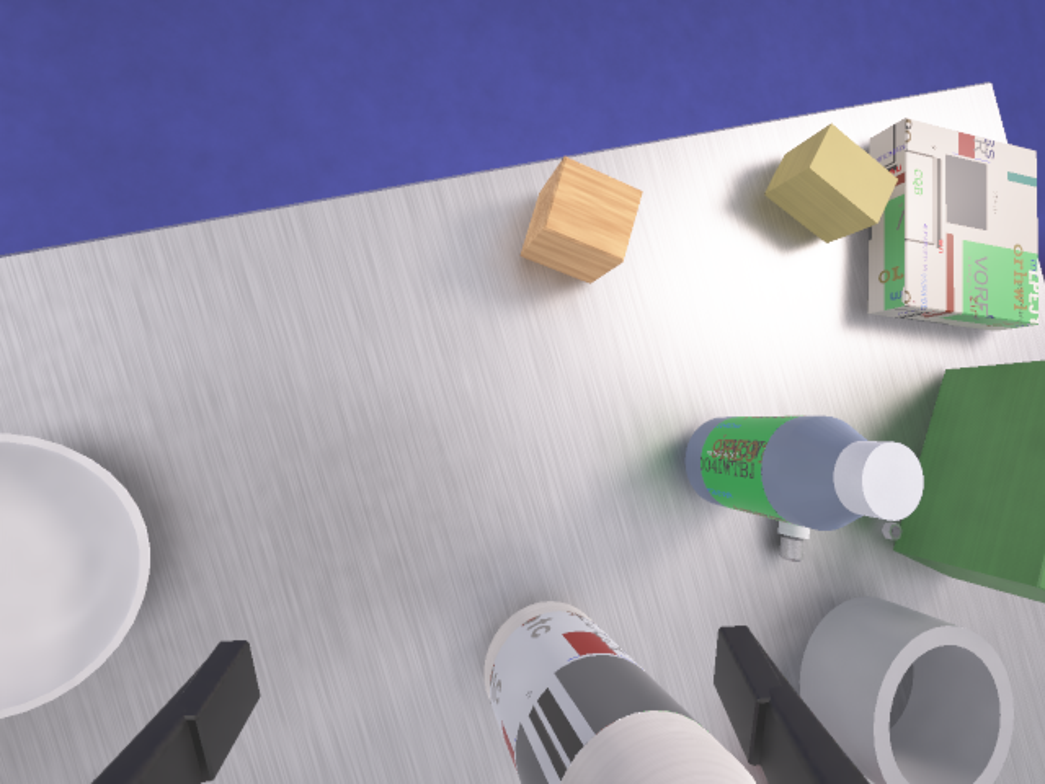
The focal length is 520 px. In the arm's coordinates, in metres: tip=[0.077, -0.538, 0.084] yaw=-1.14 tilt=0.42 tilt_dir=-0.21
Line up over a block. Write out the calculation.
Block: pixel (582, 222)
Where the gripper would land: (431, 533)
Gap right in the picture ≈ 0.068 m
Gap up in the picture ≈ 0.144 m
Picture right, in the arm's axes = (cos(yaw), sin(yaw)) = (cos(-1.14), sin(-1.14)) = (0.418, -0.909)
Picture up, in the arm's axes = (-sin(yaw), cos(yaw)) = (0.909, 0.418)
Move = gap right · picture right + gap up · picture up = 0.068 · (0.418, -0.909) + 0.144 · (0.909, 0.418) = (0.159, -0.002) m
New position = tip + move = (0.077, -0.538) + (0.159, -0.002) = (0.236, -0.540) m
Length of the move = √(0.159² + (-0.002)²) = 0.159 m
Lined up to begin with (within 0.02 m)? 0.159 ≥ 0.02, so no
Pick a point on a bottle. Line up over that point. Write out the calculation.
Bottle: pixel (591, 709)
Where the gripper would land: (431, 533)
Gap right in the picture ≈ 0.043 m
Gap up in the picture ≈ -0.043 m
Picture right, in the arm's axes = (cos(yaw), sin(yaw)) = (cos(-1.14), sin(-1.14)) = (0.418, -0.909)
Picture up, in the arm's axes = (-sin(yaw), cos(yaw)) = (0.909, 0.418)
Move = gap right · picture right + gap up · picture up = 0.043 · (0.418, -0.909) + (-0.043) · (0.909, 0.418) = (-0.021, -0.057) m
New position = tip + move = (0.077, -0.538) + (-0.021, -0.057) = (0.056, -0.595) m
Length of the move = √((-0.021)² + (-0.057)²) = 0.061 m
Lined up to begin with (within 0.02 m)? 0.061 ≥ 0.02, so no
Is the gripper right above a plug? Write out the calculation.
Plug: pixel (792, 541)
Where the gripper would land: (431, 533)
Gap right in the picture ≈ 0.200 m
Gap up in the picture ≈ -0.020 m
Picture right, in the arm's axes = (cos(yaw), sin(yaw)) = (cos(-1.14), sin(-1.14)) = (0.418, -0.909)
Picture up, in the arm's axes = (-sin(yaw), cos(yaw)) = (0.909, 0.418)
Move = gap right · picture right + gap up · picture up = 0.200 · (0.418, -0.909) + (-0.020) · (0.909, 0.418) = (0.065, -0.190) m
New position = tip + move = (0.077, -0.538) + (0.065, -0.190) = (0.142, -0.728) m
Length of the move = √(0.065² + (-0.190)²) = 0.201 m
Lined up (within 0.02 m)? 0.201 ≥ 0.02, so no
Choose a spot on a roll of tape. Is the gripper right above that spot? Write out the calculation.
Roll of tape: pixel (939, 709)
Where the gripper would land: (431, 533)
Gap right in the picture ≈ 0.292 m
Gap up in the picture ≈ -0.126 m
Picture right, in the arm's axes = (cos(yaw), sin(yaw)) = (cos(-1.14), sin(-1.14)) = (0.418, -0.909)
Picture up, in the arm's axes = (-sin(yaw), cos(yaw)) = (0.909, 0.418)
Move = gap right · picture right + gap up · picture up = 0.292 · (0.418, -0.909) + (-0.126) · (0.909, 0.418) = (0.008, -0.318) m
New position = tip + move = (0.077, -0.538) + (0.008, -0.318) = (0.085, -0.856) m
Length of the move = √(0.008² + (-0.318)²) = 0.318 m
Lined up (within 0.02 m)? 0.318 ≥ 0.02, so no
